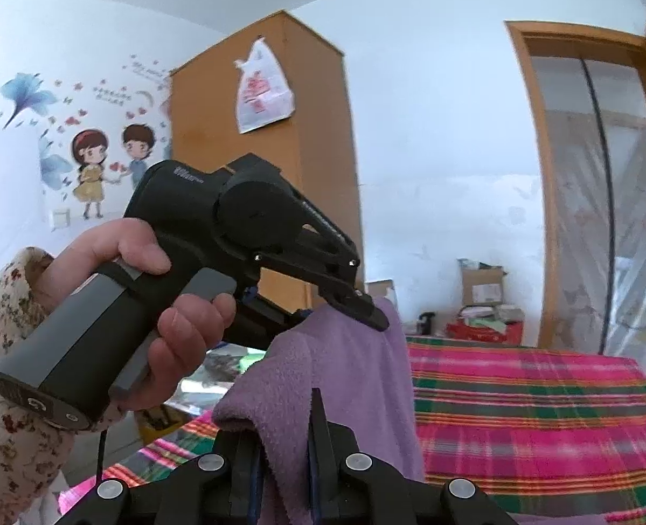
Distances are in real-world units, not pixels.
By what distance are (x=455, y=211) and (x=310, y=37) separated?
3.728 feet

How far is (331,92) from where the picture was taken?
154.6 cm

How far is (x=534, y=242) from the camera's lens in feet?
4.397

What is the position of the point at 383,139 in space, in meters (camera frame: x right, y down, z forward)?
(0.335, -0.668, 1.685)

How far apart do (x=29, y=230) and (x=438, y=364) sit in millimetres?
1619

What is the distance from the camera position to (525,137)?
50.82 inches

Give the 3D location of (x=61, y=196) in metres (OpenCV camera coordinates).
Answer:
(-1.199, -0.365, 1.178)

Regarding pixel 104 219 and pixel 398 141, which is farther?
pixel 398 141

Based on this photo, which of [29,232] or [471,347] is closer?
[471,347]

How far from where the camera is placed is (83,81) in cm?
119.7

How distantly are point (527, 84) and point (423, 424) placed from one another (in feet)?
5.365

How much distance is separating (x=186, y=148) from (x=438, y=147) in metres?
1.319

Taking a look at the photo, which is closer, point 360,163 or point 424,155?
point 424,155

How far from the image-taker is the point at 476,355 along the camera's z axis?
63.9 cm

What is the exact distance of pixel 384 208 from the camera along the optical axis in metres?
1.748

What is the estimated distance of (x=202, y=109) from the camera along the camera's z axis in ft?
5.013

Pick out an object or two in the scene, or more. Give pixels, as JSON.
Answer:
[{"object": "wardrobe", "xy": [269, 156]}]

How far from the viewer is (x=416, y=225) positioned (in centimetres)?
166.2
